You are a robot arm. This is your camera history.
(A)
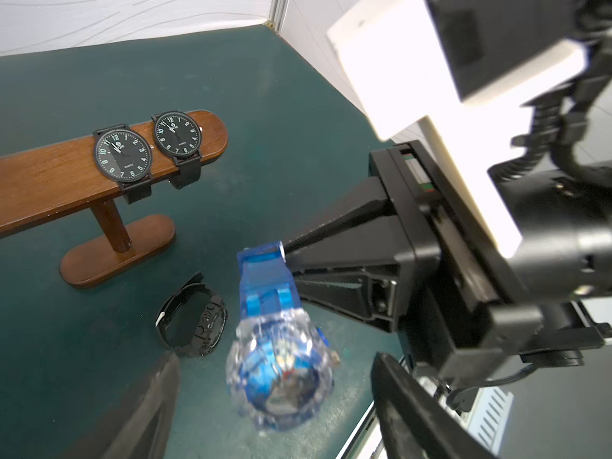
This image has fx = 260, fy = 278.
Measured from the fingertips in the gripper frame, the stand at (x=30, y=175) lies 16.8 centimeters left, 3.5 centimeters up and 11.0 centimeters forward.
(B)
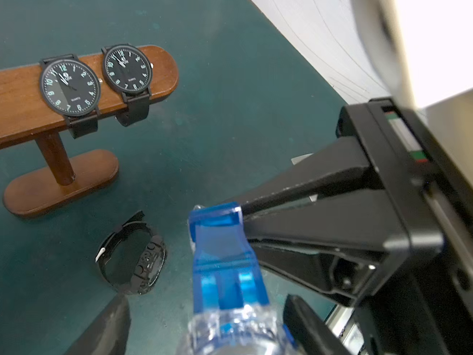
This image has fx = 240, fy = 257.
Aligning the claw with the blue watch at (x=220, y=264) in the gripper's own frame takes 0.4 centimeters right and 2.6 centimeters up.
